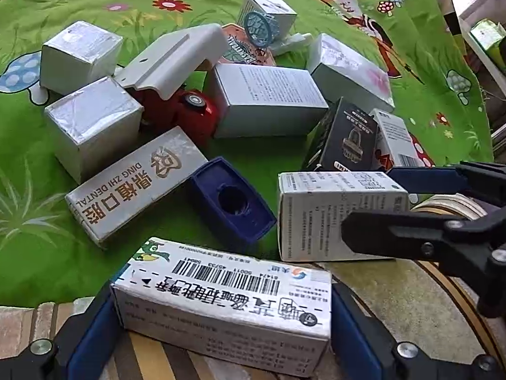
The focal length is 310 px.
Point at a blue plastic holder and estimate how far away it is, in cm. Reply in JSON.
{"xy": [232, 208], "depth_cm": 16.7}
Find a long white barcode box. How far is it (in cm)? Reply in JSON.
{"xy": [241, 309], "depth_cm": 9.0}
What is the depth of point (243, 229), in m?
0.160
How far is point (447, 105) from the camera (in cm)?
38.4
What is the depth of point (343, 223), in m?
0.120
